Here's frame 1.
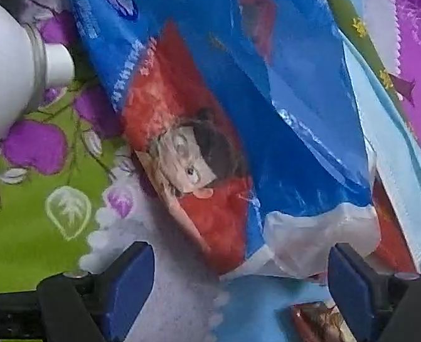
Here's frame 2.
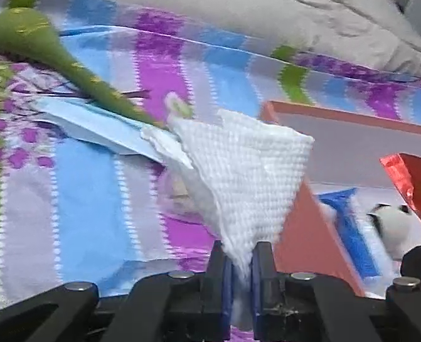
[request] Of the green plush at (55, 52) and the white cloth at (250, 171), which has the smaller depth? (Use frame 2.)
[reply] The white cloth.
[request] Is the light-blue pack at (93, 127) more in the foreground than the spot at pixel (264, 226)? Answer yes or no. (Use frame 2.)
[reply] No.
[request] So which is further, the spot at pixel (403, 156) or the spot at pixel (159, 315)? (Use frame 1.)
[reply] The spot at pixel (403, 156).
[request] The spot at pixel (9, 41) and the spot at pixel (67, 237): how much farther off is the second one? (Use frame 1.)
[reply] About 1.2 in.
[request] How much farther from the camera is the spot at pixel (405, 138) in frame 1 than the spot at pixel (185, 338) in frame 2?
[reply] 6.1 in.
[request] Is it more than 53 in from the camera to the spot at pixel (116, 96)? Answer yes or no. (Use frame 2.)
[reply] No.
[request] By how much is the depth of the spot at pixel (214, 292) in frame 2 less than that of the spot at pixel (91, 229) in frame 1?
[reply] 2.5 in.
